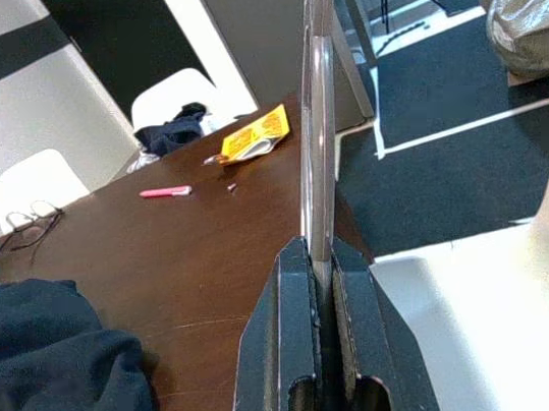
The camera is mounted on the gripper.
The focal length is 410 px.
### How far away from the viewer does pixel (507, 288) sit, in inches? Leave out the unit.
23

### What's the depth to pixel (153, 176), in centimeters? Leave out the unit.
77

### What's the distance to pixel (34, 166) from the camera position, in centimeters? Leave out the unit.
104

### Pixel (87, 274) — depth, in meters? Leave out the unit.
0.58

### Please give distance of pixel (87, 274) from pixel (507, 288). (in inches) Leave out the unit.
23

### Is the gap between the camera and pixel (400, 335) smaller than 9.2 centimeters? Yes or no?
Yes.

